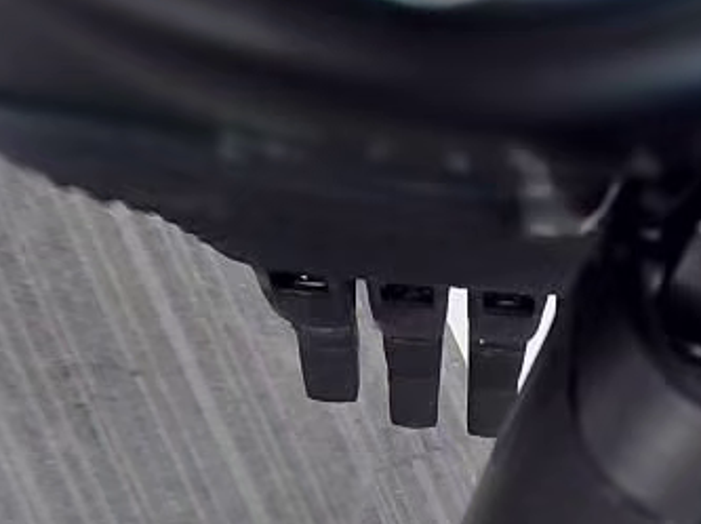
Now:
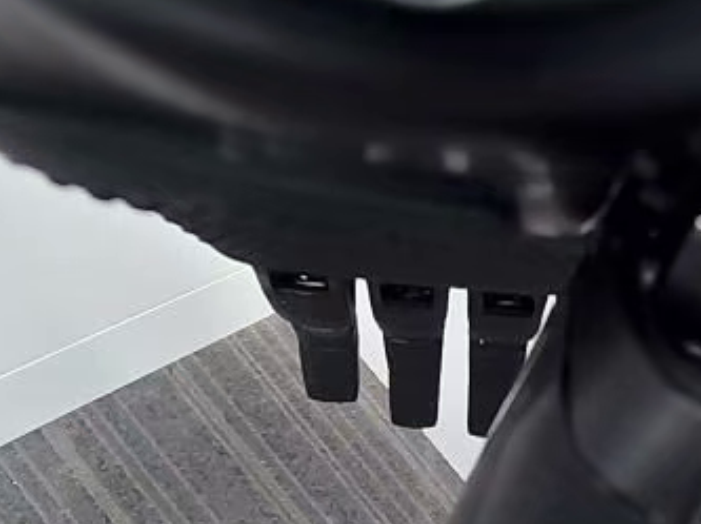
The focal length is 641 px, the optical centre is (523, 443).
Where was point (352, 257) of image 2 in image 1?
on the gripper
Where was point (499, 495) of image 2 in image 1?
on the gripper
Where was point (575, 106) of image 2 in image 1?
on the gripper
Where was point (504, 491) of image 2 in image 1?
on the gripper
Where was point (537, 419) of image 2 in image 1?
on the gripper
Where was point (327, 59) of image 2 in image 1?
on the gripper
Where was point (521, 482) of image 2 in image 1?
on the gripper
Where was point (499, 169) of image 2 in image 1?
on the gripper
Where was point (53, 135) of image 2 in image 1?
on the gripper
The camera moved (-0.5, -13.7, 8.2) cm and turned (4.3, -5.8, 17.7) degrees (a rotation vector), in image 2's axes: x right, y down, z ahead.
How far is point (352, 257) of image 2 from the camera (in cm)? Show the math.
Same point in image 1: it moves with the camera, so can't triangulate
Estimated depth ≈ 7.7 cm
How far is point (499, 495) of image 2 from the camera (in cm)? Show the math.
Same point in image 1: it moves with the camera, so can't triangulate
Estimated depth ≈ 5.8 cm
